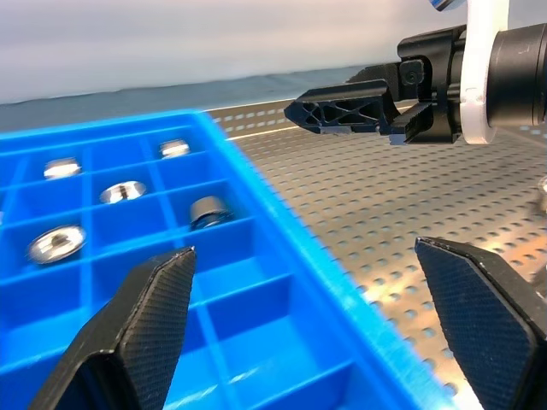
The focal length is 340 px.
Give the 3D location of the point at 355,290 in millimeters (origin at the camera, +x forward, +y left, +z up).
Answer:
(149, -36, -37)

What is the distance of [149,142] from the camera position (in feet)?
1.027

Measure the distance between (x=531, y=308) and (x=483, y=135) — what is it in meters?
0.137

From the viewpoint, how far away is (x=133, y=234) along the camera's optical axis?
0.797 ft

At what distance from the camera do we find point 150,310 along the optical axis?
7.1 centimetres

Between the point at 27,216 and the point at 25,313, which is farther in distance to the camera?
the point at 27,216

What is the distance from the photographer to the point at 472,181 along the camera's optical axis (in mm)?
359

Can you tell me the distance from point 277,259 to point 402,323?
9.3cm

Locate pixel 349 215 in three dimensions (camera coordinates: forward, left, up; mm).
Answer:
(304, -68, -8)

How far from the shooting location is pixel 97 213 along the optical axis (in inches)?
8.85

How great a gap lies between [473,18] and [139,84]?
527 mm

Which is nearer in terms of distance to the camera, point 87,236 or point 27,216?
point 87,236

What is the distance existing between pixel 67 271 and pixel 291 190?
0.204m

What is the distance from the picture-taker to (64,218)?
0.221 m

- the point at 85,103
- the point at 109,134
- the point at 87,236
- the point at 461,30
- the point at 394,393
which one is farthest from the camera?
the point at 85,103

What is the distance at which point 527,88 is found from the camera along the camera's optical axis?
151mm

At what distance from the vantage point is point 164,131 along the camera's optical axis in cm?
31.8

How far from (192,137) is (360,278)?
0.202 metres

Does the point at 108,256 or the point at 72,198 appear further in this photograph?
the point at 72,198

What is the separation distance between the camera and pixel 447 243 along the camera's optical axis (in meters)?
0.091

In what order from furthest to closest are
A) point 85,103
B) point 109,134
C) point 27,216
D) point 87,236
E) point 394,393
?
1. point 85,103
2. point 109,134
3. point 27,216
4. point 87,236
5. point 394,393

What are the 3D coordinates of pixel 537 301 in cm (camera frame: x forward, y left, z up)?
(6.5, -5.1, -1.9)

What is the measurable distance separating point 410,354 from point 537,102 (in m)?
0.127
